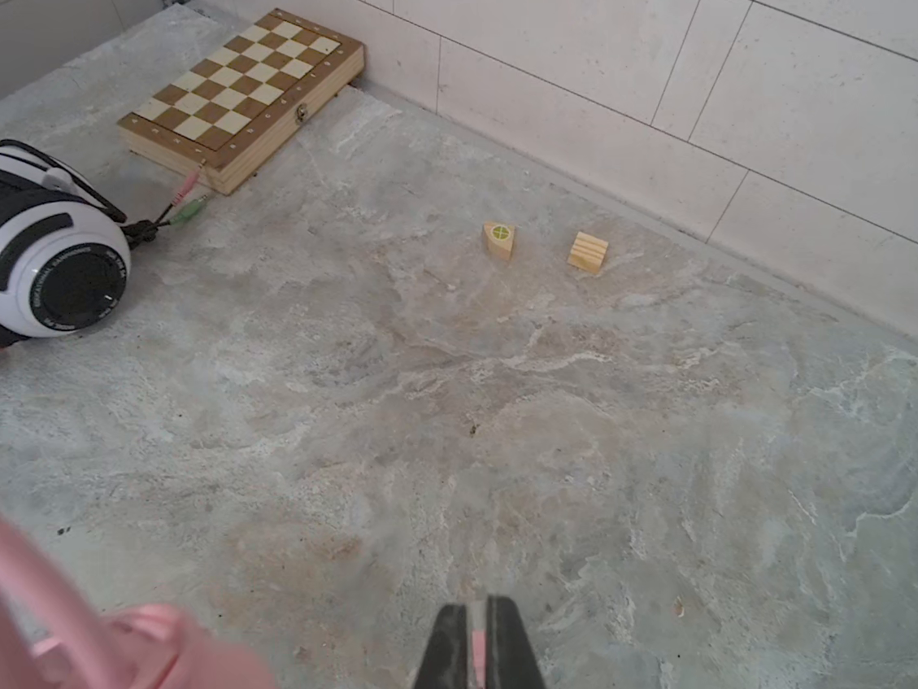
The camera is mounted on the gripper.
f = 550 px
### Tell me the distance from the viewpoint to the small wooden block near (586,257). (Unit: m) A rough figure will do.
Around 0.50 m.

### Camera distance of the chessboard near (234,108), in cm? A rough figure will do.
Around 54 cm.

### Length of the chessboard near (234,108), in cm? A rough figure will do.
Around 24 cm.

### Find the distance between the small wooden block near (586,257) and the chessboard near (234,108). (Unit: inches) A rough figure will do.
Around 15 in.

